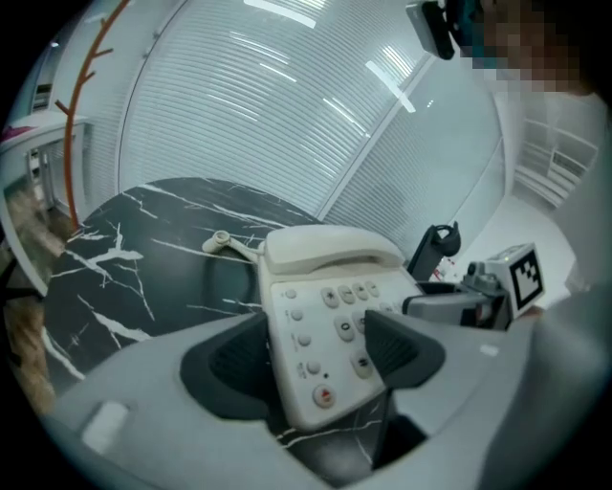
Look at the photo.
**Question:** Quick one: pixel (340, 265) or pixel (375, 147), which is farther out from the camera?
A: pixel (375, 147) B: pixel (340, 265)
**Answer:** A

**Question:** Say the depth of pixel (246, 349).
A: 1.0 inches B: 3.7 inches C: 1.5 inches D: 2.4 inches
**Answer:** D

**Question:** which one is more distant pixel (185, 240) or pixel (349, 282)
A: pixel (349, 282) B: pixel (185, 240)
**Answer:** B

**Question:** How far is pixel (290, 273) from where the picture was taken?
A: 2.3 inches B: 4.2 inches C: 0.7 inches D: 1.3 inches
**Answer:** B

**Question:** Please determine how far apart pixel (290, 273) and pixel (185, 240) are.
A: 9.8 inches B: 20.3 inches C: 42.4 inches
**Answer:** A

